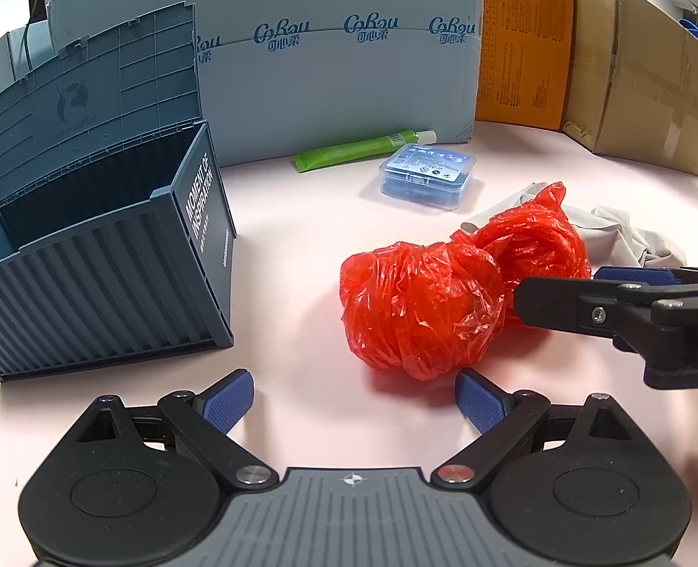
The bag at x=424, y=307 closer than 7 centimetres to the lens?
No.

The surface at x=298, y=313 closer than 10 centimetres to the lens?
No.

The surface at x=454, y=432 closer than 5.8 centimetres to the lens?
No.

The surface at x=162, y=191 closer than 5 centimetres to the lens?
No.

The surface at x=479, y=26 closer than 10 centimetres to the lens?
No.

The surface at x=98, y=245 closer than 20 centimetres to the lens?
Yes.

